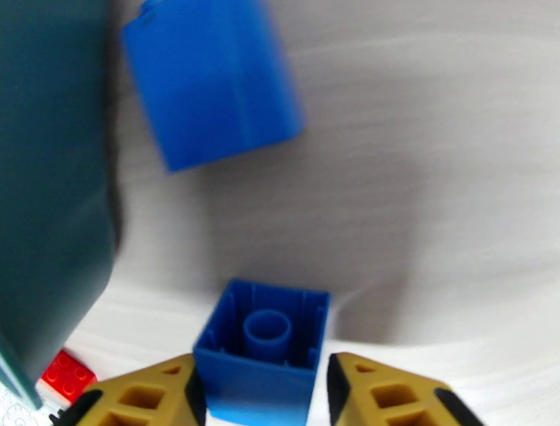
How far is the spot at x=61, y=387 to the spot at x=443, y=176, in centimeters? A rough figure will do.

About 23 cm apart.

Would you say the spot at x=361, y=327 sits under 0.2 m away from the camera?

yes

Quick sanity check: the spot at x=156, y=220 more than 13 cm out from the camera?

no

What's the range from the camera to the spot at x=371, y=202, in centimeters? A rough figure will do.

Roughly 8 cm from the viewpoint.

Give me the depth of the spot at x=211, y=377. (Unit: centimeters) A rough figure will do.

About 7 cm from the camera.

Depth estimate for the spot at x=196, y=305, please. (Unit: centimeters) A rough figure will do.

Roughly 11 cm from the viewpoint.

